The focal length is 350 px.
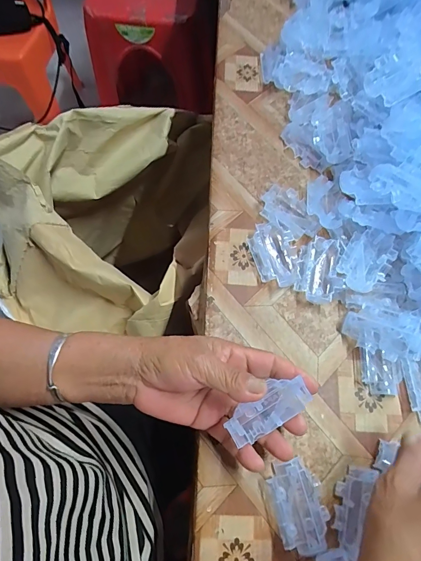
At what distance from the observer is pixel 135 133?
0.669 meters

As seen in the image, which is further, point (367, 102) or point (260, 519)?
point (367, 102)

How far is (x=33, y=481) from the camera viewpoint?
0.199m

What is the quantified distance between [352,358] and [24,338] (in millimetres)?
289

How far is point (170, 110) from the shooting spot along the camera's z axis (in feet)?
2.277

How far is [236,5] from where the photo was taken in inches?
21.81

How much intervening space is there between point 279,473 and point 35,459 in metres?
0.185

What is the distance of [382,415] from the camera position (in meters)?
0.303

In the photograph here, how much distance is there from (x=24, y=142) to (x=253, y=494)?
1.988 ft

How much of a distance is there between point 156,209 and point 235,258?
49.9 centimetres

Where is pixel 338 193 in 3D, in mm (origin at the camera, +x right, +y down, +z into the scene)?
(142, -96, 394)

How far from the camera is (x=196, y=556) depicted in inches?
10.12

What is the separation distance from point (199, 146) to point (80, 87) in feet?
3.605

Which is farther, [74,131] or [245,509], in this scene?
[74,131]

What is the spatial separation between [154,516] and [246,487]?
139 mm

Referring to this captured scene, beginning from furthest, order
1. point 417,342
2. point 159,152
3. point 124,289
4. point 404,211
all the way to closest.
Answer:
point 159,152 > point 124,289 > point 404,211 > point 417,342

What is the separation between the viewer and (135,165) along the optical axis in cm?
68.3

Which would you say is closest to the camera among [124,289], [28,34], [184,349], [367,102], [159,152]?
[184,349]

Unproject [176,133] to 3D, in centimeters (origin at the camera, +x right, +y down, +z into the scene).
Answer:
(-6.9, -29.3, 72.9)

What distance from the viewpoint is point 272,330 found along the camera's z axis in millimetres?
331

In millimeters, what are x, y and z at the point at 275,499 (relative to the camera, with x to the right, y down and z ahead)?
(52, 175, 263)

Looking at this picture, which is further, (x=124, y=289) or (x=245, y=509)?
(x=124, y=289)

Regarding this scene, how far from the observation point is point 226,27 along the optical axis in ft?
1.704
